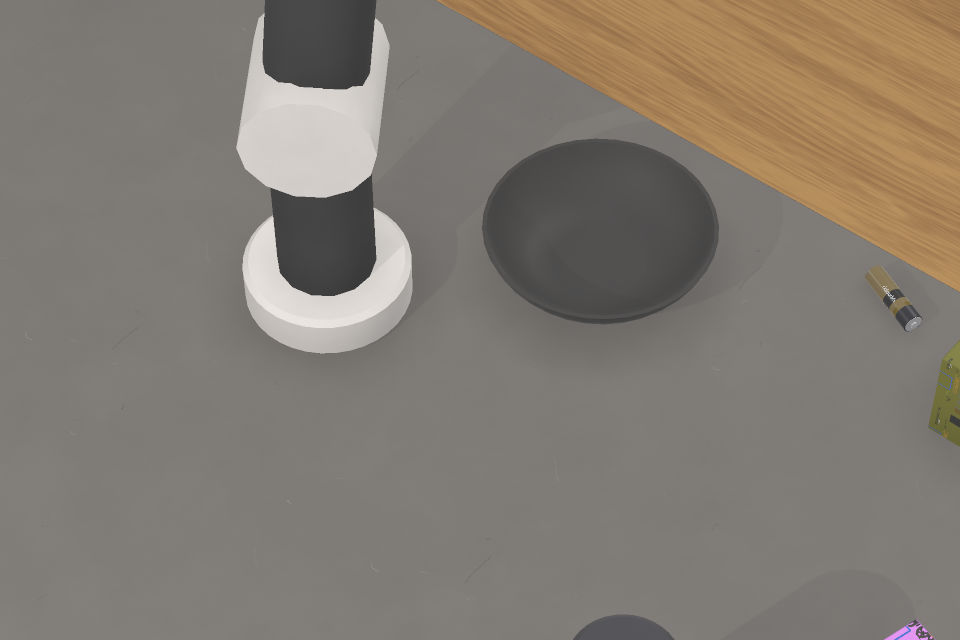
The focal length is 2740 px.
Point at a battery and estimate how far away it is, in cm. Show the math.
Pixel: (893, 298)
Opposite edges: (870, 269), (916, 327)
Size in pixels = sqrt((916 - 870)^2 + (327 - 269)^2) = 74 px
Physical size: about 5.2 cm
Distance = focal length * physical size / size in pixels = 2740 * 5.2 / 74 = 192.5 cm
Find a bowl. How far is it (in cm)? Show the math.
Pixel: (600, 230)
Opposite edges: (482, 231), (718, 231)
Size in pixels = 718 - 482 = 236 px
Physical size: about 15.9 cm
Distance = focal length * physical size / size in pixels = 2740 * 15.9 / 236 = 184.6 cm
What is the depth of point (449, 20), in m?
2.019
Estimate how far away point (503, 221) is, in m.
1.867
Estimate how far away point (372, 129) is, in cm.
167.3
